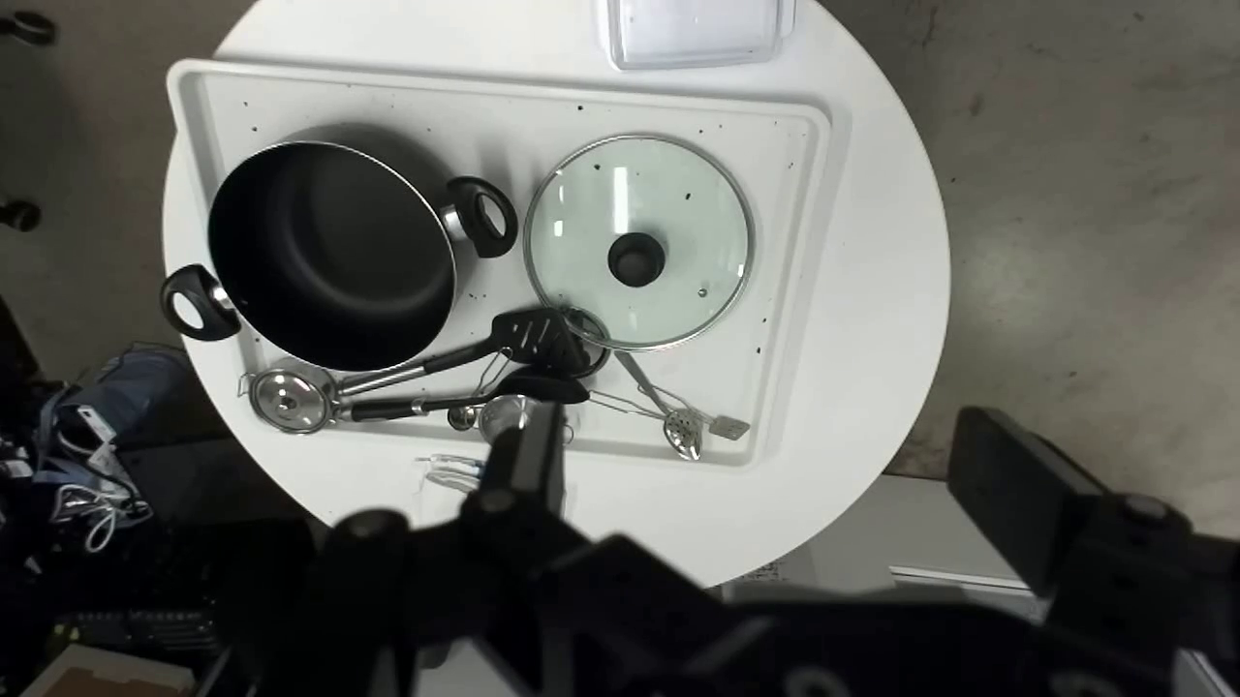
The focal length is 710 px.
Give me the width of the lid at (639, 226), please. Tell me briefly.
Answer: Best guess: 24.0 centimeters.
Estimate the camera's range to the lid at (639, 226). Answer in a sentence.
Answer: The depth is 75.8 centimeters.
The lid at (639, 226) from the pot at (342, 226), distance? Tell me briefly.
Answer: About 32.9 centimeters.
